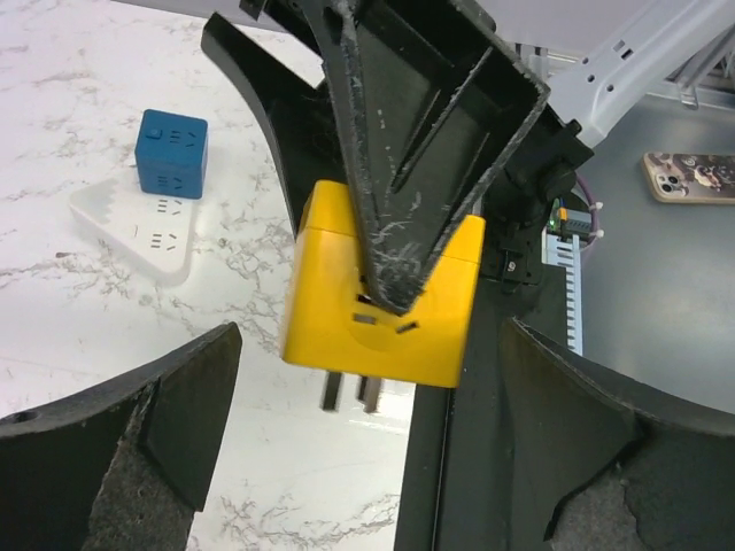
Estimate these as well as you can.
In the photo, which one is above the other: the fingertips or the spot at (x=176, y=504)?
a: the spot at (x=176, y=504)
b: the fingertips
b: the fingertips
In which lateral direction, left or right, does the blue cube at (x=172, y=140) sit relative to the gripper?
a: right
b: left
b: left
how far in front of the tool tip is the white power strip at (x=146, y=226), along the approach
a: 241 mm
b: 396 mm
a: 241 mm
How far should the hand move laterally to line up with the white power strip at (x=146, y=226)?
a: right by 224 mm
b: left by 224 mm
b: left by 224 mm
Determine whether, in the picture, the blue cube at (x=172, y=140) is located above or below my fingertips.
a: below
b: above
b: above
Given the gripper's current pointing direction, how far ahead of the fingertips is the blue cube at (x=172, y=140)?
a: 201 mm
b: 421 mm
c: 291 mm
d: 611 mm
c: 291 mm
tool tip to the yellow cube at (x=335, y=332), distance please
17 mm
